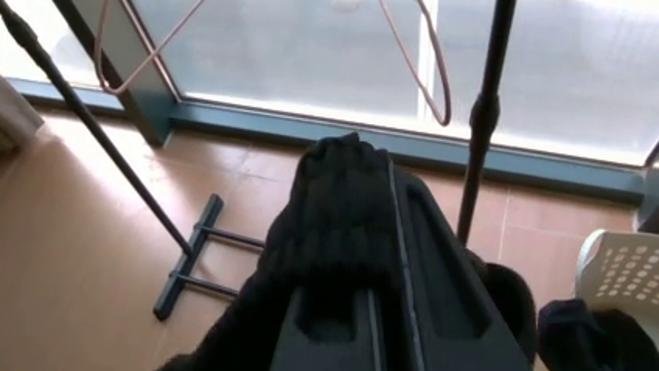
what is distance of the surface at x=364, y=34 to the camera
Estimated at 128 centimeters.
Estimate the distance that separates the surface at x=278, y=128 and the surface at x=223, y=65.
Straight line: 25 centimeters.
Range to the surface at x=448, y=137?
I'd estimate 151 centimeters.
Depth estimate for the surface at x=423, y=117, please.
I'd estimate 148 centimeters.
